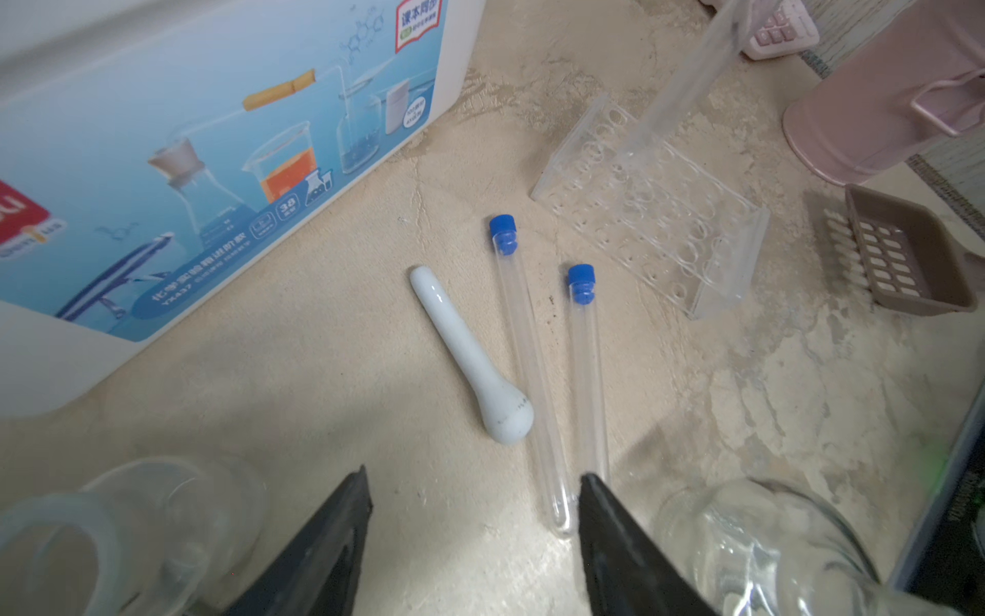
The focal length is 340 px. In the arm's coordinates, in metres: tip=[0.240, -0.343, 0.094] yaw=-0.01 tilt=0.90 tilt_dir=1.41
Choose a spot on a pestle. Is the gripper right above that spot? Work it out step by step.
Pestle: at (468, 352)
Going straight down, the gripper lands at: (438, 482)
Offset right in the image ≈ 0.011 m
Offset up in the image ≈ 0.057 m
Image right, in the arm's axes = (cos(yaw), sin(yaw)) = (cos(-0.01), sin(-0.01)) = (1.000, -0.010)
Image up, in the arm's axes = (-sin(yaw), cos(yaw)) = (0.010, 1.000)
Move = offset right * image right + offset up * image up = 0.011 * (1.000, -0.010) + 0.057 * (0.010, 1.000) = (0.012, 0.057) m
Goal = tip + move = (0.240, -0.343) + (0.012, 0.057) = (0.252, -0.286) m
Distance to move = sqrt(0.012^2 + 0.057^2) = 0.058 m
Lined up (within 0.02 m)? 0.058 >= 0.02, so no
